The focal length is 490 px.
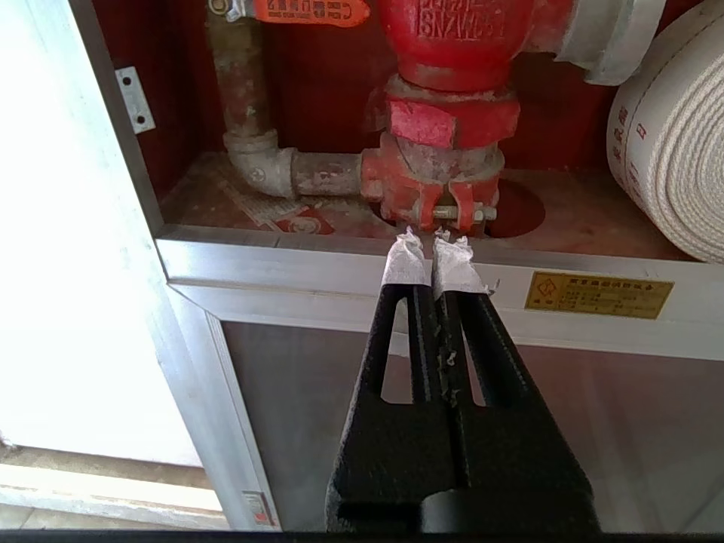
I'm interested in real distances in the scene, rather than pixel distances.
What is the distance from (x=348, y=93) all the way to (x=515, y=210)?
175 millimetres

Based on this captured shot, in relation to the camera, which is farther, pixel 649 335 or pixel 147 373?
pixel 147 373

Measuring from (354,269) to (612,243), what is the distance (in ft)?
0.619

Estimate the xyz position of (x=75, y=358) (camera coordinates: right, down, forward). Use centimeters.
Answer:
(-48.2, 14.7, 84.7)

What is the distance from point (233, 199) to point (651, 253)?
32.4 centimetres

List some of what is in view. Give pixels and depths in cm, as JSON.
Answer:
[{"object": "fire hydrant cabinet", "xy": [324, 259], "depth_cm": 34.2}, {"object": "red valve", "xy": [457, 45], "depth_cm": 27.9}]

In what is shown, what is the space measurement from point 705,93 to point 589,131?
144 mm

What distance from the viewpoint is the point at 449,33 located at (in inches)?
10.78

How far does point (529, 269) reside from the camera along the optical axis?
0.319 m

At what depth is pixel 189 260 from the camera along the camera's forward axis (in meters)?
0.362

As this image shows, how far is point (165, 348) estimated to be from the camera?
43.6 cm

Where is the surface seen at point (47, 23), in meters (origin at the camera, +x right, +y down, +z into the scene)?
(-0.166, -0.132, 0.267)

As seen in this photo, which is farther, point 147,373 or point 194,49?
point 147,373

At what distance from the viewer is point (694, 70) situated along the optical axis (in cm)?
26.9

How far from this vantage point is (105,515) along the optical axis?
3.809ft

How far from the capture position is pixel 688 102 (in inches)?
10.79

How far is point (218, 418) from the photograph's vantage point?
1.622 ft
